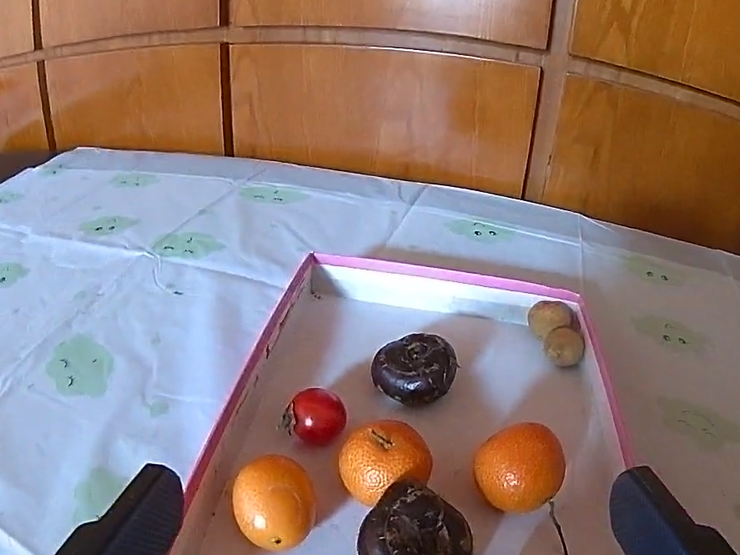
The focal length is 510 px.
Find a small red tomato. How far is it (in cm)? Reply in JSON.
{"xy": [315, 413], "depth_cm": 23.1}
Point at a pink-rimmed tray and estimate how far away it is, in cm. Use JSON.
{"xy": [601, 368], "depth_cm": 26.8}
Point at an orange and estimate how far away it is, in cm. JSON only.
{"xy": [274, 500], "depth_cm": 18.0}
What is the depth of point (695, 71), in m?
0.41
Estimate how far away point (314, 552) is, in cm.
19.4
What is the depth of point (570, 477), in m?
0.24
